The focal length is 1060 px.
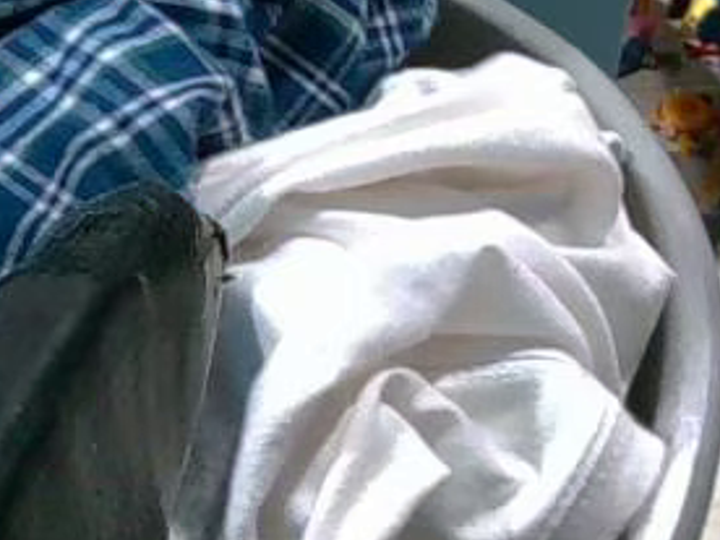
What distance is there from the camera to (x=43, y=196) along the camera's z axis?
16.3 centimetres

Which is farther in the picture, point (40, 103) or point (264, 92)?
point (264, 92)

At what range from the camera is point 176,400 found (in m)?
0.097

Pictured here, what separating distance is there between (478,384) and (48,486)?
109mm

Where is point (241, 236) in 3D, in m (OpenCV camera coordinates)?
(-0.018, -0.005, 0.169)

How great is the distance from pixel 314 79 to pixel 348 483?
0.106m

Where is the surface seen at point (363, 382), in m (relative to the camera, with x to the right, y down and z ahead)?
(0.001, 0.017, 0.161)

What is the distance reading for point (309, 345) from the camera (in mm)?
157

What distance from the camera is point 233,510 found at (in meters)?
0.147

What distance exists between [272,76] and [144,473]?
0.482 ft

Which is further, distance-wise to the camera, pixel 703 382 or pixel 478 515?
pixel 703 382

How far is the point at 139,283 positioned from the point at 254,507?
7.1 centimetres

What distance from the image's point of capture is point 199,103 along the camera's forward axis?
0.562 feet

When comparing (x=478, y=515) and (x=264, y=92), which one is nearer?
(x=478, y=515)

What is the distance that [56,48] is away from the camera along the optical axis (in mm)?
181

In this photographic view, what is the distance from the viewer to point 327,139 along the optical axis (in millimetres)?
184

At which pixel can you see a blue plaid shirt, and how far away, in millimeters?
[58, 40], 182 millimeters

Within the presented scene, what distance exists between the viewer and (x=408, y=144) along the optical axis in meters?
0.186
